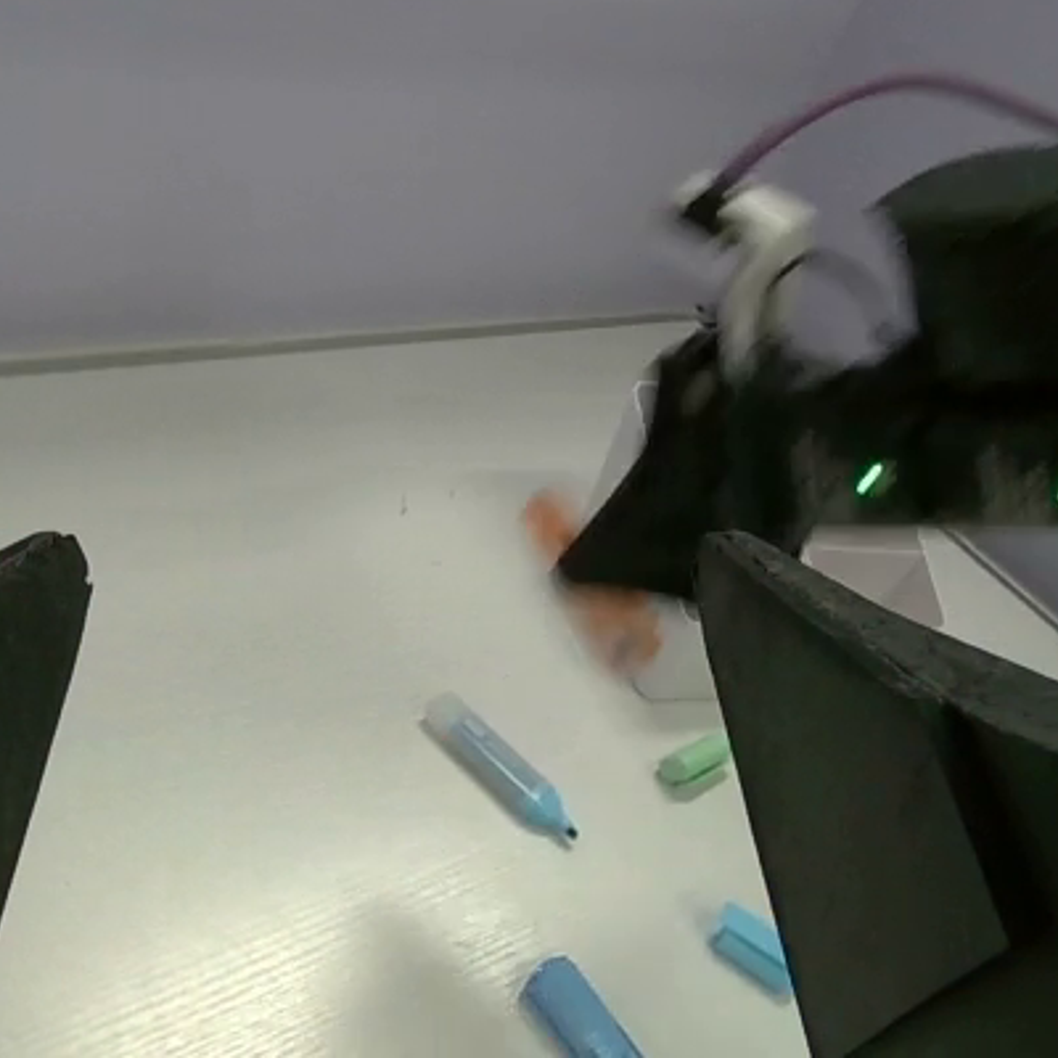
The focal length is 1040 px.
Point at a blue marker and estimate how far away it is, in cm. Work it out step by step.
Pixel: (458, 728)
Endpoints: (430, 701), (574, 838)
Size in pixels = √((574 − 430)² + (838 − 701)²) = 199 px
Real size ≈ 10.4 cm
Distance = focal length × real size ÷ size in pixels = 1040 × 10.4 ÷ 199 = 54.4 cm
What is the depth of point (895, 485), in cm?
34.0
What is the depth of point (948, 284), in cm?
29.9
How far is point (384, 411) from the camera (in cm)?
79.1
